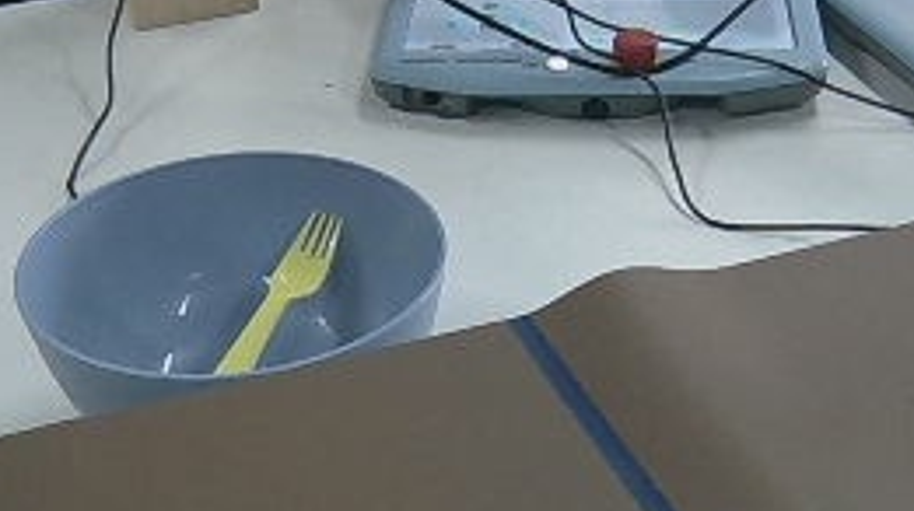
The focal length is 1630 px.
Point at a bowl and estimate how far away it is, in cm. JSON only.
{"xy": [141, 278], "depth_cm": 78.7}
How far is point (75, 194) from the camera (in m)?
0.981
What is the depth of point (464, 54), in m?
1.048
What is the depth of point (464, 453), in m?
0.607
